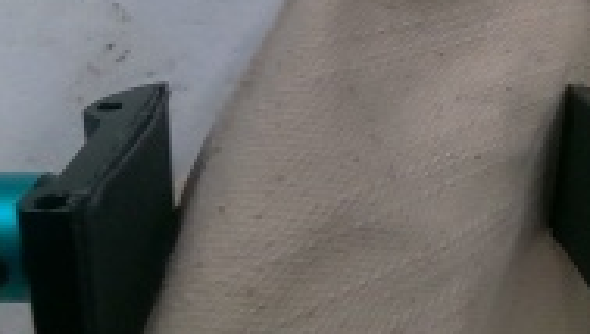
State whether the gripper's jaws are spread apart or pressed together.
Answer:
The jaws are spread apart.
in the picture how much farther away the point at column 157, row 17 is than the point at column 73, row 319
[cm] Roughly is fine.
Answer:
5 centimeters
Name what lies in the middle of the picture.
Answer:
A piece of beige cloth.
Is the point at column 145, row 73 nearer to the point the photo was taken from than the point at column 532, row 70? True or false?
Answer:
false
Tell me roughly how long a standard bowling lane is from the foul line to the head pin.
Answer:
A standard bowling lane is about 18 metres (60 feet) from the foul line to the head pin.
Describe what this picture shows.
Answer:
A beige woven cloth lies on a pale surface between two black gripper jaws, with a shiny teal part at the left edge.
